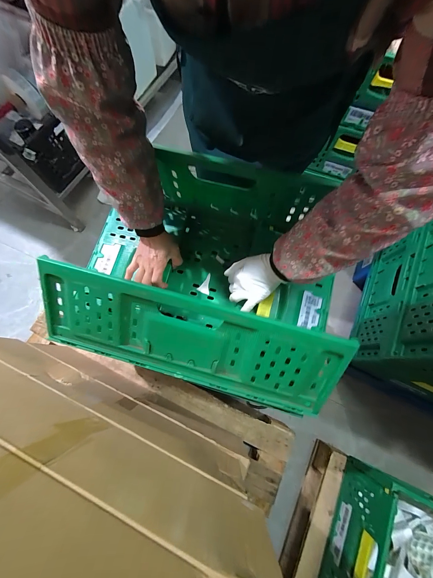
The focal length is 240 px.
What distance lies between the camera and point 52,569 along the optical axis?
0.24m

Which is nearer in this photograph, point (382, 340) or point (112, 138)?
point (112, 138)

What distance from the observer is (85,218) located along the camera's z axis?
122.4 centimetres

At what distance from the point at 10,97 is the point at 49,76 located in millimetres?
1065

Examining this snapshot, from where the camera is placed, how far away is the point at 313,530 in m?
0.75

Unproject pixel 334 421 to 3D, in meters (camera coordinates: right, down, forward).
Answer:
(0.489, 0.546, 0.972)

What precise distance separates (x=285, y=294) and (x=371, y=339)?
456 millimetres

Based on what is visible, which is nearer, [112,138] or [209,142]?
[112,138]

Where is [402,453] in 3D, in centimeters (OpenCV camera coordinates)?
(74.9, 66.1, 94.8)

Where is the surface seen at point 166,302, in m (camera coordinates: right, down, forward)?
(-0.095, 0.025, 0.448)

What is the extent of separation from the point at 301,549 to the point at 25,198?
1.87 meters

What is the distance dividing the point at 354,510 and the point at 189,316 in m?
0.80

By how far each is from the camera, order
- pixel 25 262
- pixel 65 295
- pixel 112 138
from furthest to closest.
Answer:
1. pixel 25 262
2. pixel 65 295
3. pixel 112 138

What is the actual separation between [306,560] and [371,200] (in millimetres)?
1022

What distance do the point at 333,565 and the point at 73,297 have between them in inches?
40.55

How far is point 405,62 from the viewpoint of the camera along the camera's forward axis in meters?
0.20

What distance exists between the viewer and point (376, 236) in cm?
29.7

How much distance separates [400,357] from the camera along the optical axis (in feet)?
2.06

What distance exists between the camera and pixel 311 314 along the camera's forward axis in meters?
0.53

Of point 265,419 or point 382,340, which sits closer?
point 382,340

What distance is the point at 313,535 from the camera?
0.75m

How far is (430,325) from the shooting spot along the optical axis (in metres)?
0.57

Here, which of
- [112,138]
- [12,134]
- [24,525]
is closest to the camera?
[24,525]
